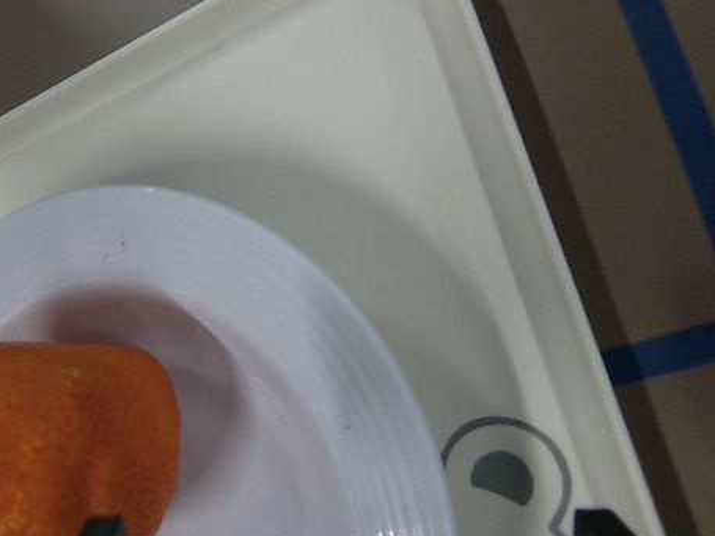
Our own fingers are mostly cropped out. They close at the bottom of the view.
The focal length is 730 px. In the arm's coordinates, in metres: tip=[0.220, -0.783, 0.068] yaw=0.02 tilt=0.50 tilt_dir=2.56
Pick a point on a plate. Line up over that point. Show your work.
Plate: pixel (310, 527)
Spot straight below the gripper: (397, 500)
Error right in the image ≈ -0.034 m
Error up in the image ≈ -0.012 m
Image right, in the arm's axes = (cos(yaw), sin(yaw)) = (cos(0.02), sin(0.02)) = (1.000, 0.020)
Image up, in the arm's axes = (-sin(yaw), cos(yaw)) = (-0.020, 1.000)
Move = error right × image right + error up × image up = -0.034 × (1.000, 0.020) + (-0.012) × (-0.020, 1.000) = (-0.034, -0.013) m
Goal = tip + move = (0.220, -0.783) + (-0.034, -0.013) = (0.186, -0.796) m
Length of the move = √((-0.034)² + (-0.013)²) = 0.036 m
Lined up to begin with (within 0.02 m)? 0.036 ≥ 0.02, so no
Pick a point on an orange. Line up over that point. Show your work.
Orange: pixel (52, 436)
Spot straight below the gripper: (397, 500)
Error right in the image ≈ -0.078 m
Error up in the image ≈ 0.020 m
Image right, in the arm's axes = (cos(yaw), sin(yaw)) = (cos(0.02), sin(0.02)) = (1.000, 0.020)
Image up, in the arm's axes = (-sin(yaw), cos(yaw)) = (-0.020, 1.000)
Move = error right × image right + error up × image up = -0.078 × (1.000, 0.020) + 0.020 × (-0.020, 1.000) = (-0.078, 0.018) m
Goal = tip + move = (0.220, -0.783) + (-0.078, 0.018) = (0.142, -0.765) m
Length of the move = √((-0.078)² + 0.018²) = 0.080 m
Lined up to begin with (within 0.02 m)? 0.080 ≥ 0.02, so no
